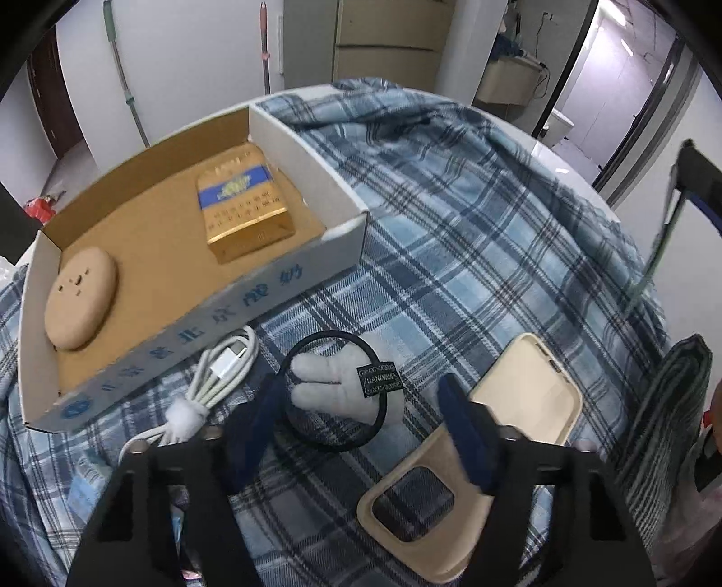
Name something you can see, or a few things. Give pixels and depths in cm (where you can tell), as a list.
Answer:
- cardboard box (289,280): 13.0 cm
- gold packet (246,203): 15.2 cm
- coiled white cable (217,375)
- plaid cloth (451,217): 18.4 cm
- beige phone case (529,388): 14.1 cm
- grey plush charm (343,384): 13.0 cm

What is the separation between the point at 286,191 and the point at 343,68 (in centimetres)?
86.5

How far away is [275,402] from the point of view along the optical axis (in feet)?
0.329

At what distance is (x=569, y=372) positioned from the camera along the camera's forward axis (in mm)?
151

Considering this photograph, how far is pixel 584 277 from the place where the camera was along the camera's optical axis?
0.182 metres

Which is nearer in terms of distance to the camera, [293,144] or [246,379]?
[246,379]

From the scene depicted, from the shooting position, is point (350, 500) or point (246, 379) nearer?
point (350, 500)

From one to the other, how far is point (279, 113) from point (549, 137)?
9.551 feet

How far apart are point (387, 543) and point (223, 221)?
0.637 ft

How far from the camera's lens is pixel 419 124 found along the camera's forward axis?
224 mm

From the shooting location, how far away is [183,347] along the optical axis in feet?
0.372

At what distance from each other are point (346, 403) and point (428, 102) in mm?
264

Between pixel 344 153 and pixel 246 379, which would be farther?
pixel 344 153

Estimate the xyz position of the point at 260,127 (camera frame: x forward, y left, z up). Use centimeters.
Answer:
(18.9, 8.5, 15.1)

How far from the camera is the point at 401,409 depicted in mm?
133

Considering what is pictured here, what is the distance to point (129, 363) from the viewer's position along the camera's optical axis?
0.092 meters

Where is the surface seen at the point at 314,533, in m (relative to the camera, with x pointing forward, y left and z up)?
(0.096, 0.022, -0.107)

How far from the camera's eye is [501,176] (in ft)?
0.655
